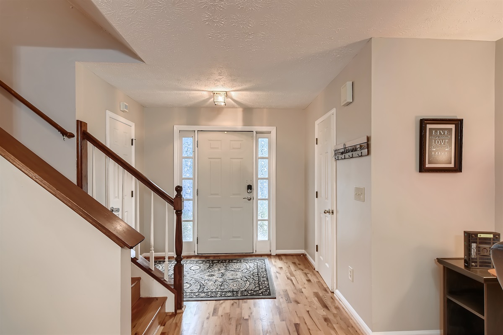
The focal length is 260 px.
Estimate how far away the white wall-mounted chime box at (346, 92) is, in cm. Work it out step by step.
Opposite edges: (346, 81), (346, 105)
Physical size ~ 20.9 cm
Size in the image = 105 - 81 = 24 px
Distance from the camera = focal length * physical size / size in the image = 260 * 20.9 / 24 = 226.4 cm
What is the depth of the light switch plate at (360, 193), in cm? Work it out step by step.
Opposite edges: (359, 186), (359, 201)
Physical size ~ 11.8 cm
Size in the image = 201 - 186 = 15 px
Distance from the camera = focal length * physical size / size in the image = 260 * 11.8 / 15 = 204.5 cm
